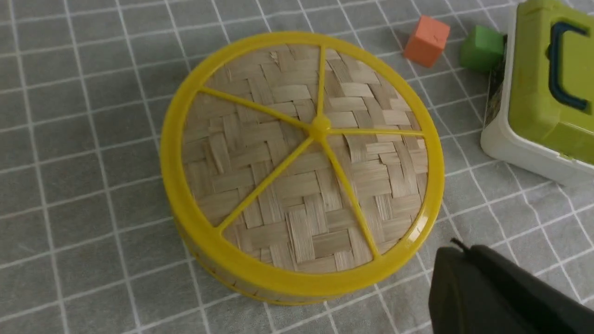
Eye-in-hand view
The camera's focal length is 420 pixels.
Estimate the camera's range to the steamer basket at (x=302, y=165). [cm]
30.9 centimeters
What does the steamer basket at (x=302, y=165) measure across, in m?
0.223 meters
